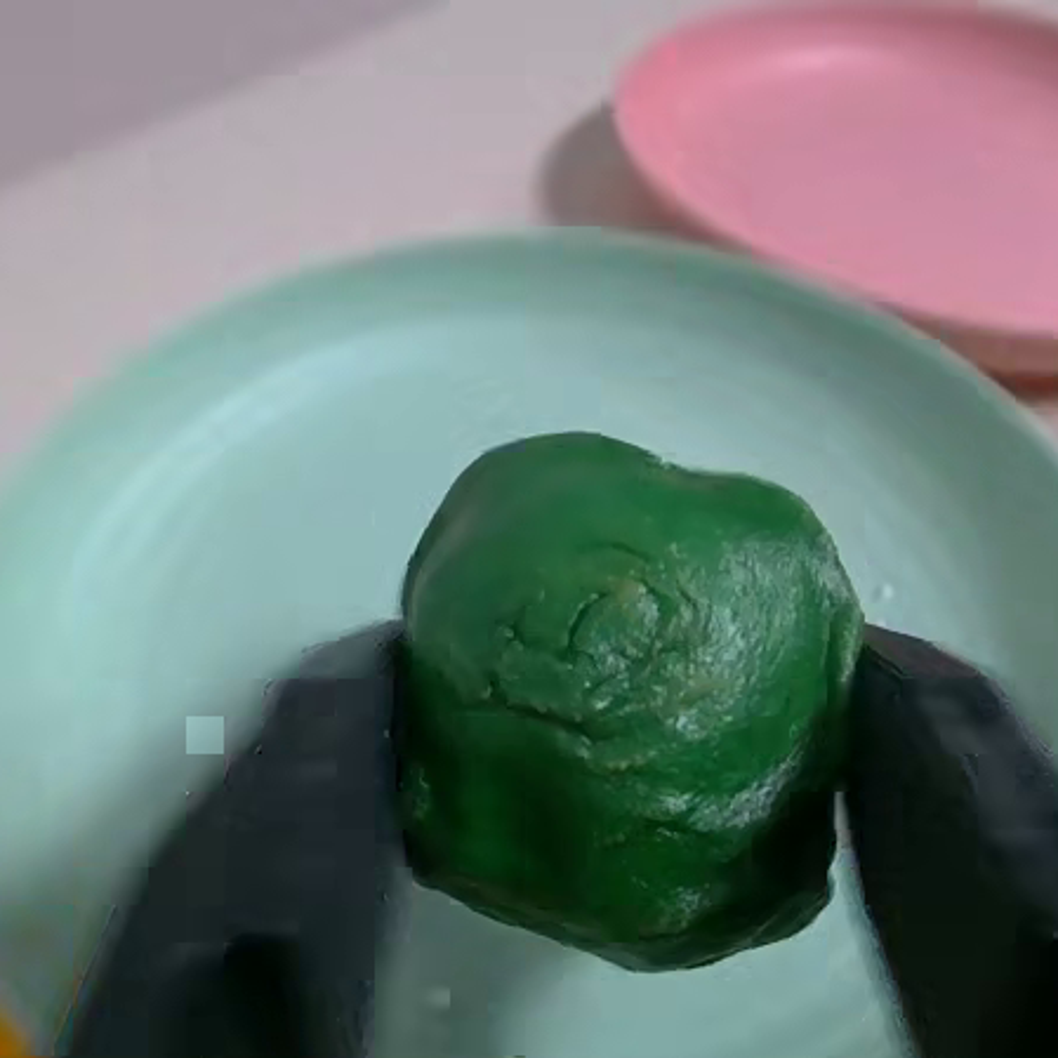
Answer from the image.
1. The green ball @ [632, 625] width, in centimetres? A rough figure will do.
Best guess: 4 cm.
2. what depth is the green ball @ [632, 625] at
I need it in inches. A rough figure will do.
It's roughly 3 in from the lens.
